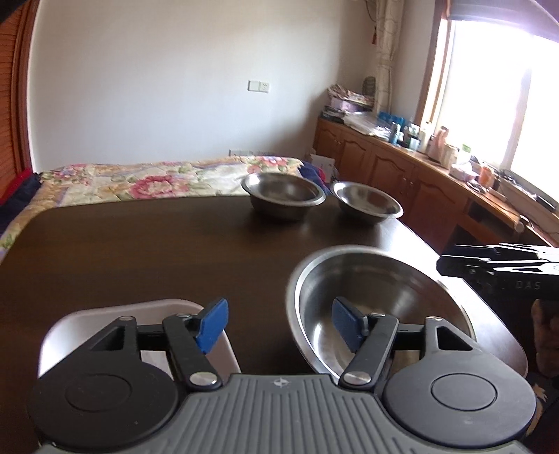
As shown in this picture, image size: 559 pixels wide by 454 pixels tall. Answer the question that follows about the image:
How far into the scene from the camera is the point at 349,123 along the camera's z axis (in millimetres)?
1773

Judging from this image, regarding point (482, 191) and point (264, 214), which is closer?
point (264, 214)

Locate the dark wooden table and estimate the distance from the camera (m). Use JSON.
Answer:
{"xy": [139, 251], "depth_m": 0.279}

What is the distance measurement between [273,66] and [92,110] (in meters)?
1.454

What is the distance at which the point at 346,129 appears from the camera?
181.3 cm

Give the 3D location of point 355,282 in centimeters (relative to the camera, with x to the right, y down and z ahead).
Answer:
(6.6, 3.6, 23.8)

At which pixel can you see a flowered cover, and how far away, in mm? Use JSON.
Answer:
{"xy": [139, 178], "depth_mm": 1035}

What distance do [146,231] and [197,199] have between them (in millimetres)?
121

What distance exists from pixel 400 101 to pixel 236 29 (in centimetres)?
139.6

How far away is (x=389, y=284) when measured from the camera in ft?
0.775

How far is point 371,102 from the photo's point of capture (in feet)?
6.101

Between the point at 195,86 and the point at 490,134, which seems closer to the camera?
the point at 490,134

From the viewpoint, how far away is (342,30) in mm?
1671

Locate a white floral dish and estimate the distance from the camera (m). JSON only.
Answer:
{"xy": [139, 310], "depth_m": 0.175}

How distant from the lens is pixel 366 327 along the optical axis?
94 millimetres

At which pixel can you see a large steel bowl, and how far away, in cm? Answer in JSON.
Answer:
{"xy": [377, 290], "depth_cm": 23.8}

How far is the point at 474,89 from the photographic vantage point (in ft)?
3.986

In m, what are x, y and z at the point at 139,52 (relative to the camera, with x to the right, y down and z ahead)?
(-1.042, -1.371, 1.279)

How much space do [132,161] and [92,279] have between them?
1.951 meters

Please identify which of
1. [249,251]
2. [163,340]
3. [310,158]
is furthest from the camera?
[310,158]

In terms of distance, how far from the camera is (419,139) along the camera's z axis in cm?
154.3
